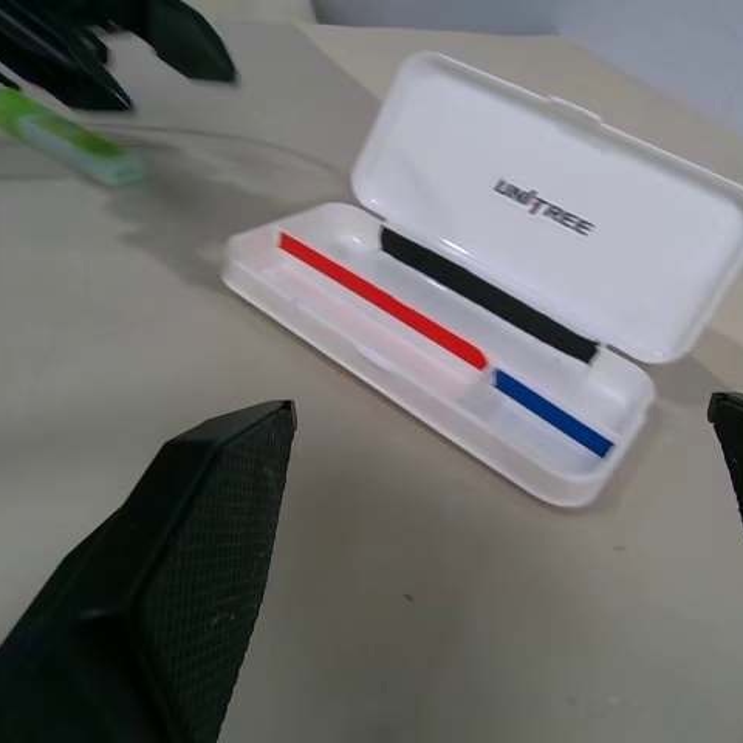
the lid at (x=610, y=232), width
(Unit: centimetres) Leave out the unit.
8.7
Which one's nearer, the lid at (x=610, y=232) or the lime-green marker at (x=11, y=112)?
lid
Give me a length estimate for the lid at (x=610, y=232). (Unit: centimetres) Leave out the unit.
19.1
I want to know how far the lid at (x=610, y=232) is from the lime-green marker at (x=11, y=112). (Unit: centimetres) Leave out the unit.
33.5
